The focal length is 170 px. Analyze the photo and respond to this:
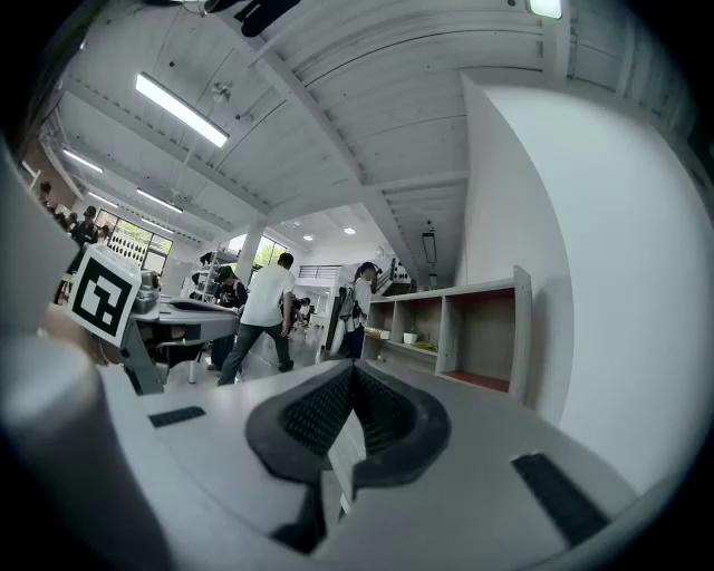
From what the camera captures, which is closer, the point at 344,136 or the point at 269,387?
the point at 269,387

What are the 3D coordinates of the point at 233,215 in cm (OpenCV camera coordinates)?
(-278.1, -142.0, 315.4)

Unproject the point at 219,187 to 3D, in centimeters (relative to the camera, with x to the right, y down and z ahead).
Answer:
(-244.2, -161.0, 225.7)

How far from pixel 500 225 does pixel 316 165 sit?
209.6 cm

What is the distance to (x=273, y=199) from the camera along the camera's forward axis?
265.6cm

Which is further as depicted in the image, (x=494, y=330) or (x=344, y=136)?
(x=344, y=136)

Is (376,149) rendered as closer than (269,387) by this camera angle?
No

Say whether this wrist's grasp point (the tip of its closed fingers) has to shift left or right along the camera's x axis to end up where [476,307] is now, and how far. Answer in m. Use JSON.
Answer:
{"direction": "right", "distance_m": 0.443}

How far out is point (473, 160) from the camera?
1.14 m

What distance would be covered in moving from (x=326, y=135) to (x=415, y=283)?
16.271 ft

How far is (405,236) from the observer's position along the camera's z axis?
3.30 metres

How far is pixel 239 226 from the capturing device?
347.2 centimetres

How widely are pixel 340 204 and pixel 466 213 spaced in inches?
68.80

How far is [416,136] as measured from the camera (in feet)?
4.34

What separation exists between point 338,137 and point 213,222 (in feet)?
12.06

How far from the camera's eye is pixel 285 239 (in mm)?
5233

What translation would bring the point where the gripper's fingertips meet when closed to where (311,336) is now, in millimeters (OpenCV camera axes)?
(-1185, 1446, 4072)

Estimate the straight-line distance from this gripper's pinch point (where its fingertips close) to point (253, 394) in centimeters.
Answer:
6.1

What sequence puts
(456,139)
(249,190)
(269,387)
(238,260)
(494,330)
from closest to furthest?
(269,387) < (494,330) < (456,139) < (249,190) < (238,260)

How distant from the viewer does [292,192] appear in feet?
8.00

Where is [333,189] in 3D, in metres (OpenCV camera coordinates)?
(-0.344, -1.267, 2.193)

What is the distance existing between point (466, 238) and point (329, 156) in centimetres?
210.1

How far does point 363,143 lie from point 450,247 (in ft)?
8.75

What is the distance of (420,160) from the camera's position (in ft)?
5.16

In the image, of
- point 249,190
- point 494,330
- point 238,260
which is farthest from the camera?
point 238,260

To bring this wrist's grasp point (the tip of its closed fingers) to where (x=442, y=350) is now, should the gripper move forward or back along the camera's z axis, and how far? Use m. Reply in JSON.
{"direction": "forward", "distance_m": 0.409}

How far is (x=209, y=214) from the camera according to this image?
10.018ft
